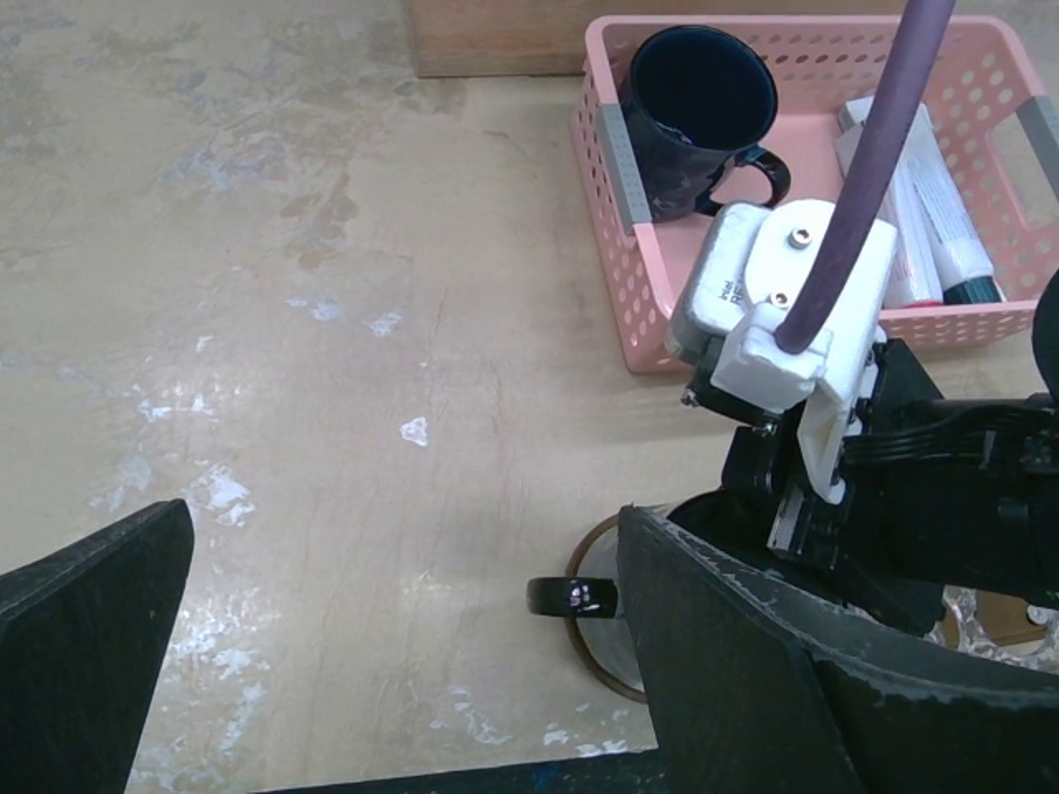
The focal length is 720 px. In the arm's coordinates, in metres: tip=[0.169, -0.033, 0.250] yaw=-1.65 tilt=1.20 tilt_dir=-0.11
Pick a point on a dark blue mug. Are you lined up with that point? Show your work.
Dark blue mug: at (699, 95)
Spot straight below the gripper: (375, 607)
Gap right in the image ≈ 0.194 m
Gap up in the image ≈ 0.316 m
Image right, in the arm's axes = (cos(yaw), sin(yaw)) = (cos(-1.65), sin(-1.65)) = (-0.079, -0.997)
Image up, in the arm's axes = (-sin(yaw), cos(yaw)) = (0.997, -0.079)
Move = gap right * image right + gap up * image up = 0.194 * (-0.079, -0.997) + 0.316 * (0.997, -0.079) = (0.300, -0.218) m
New position = tip + move = (0.169, -0.033) + (0.300, -0.218) = (0.469, -0.251) m
Length of the move = sqrt(0.300^2 + (-0.218)^2) = 0.371 m
Lined up (within 0.02 m)? 0.371 >= 0.02, so no
